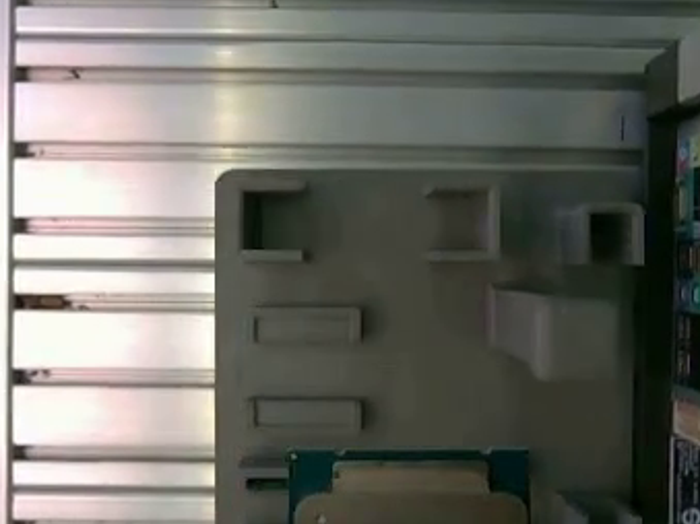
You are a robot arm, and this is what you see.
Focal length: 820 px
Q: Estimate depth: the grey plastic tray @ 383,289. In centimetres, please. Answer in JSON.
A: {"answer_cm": 42.3}
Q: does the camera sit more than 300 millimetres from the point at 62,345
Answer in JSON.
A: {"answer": true}
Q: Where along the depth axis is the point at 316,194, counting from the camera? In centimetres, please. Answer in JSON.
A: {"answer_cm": 42.3}
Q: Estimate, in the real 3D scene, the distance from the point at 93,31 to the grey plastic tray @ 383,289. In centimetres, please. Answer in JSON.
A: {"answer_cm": 20.4}
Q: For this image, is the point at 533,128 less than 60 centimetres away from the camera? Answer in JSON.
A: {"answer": true}
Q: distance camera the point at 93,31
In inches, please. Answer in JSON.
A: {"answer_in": 16.9}
